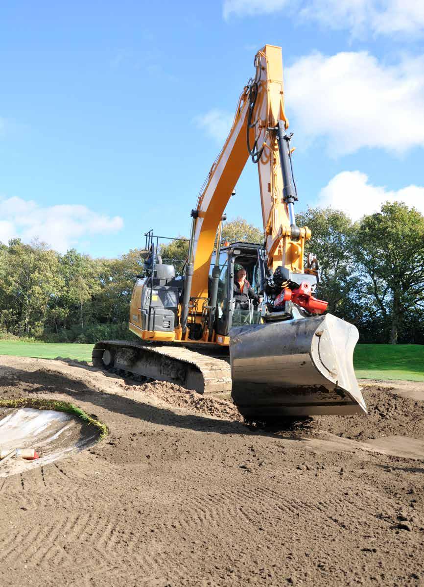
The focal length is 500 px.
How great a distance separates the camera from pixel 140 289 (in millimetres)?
10945

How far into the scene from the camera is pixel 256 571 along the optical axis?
2816 millimetres

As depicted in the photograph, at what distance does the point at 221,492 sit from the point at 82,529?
46.5 inches

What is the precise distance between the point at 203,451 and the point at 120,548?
2.22 metres

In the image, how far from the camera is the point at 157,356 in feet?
34.4

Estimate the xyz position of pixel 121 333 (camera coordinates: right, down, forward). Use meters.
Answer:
(-6.55, 2.93, 36.34)

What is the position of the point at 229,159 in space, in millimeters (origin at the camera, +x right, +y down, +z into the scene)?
(329, -2467, 9234)

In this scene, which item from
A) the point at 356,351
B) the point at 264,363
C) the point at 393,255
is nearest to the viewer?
the point at 264,363

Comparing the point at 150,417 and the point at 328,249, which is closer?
the point at 150,417

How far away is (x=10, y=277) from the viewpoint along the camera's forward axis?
4125 centimetres

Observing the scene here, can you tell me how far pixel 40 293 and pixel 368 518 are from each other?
132 ft

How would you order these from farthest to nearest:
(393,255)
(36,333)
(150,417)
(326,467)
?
(36,333) > (393,255) > (150,417) > (326,467)

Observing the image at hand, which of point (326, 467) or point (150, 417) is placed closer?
point (326, 467)

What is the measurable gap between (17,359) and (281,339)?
11267mm

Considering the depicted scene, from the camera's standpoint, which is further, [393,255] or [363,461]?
[393,255]

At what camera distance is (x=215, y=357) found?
1028cm

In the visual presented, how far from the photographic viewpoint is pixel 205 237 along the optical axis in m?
10.3

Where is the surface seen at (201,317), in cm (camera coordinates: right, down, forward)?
(-21, 50, 1052)

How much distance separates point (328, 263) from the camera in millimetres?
29969

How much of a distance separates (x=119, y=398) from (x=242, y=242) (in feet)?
12.4

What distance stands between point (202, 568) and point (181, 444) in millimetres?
2664

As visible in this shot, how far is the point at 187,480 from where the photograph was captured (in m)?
4.40

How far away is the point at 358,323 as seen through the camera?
29469 mm
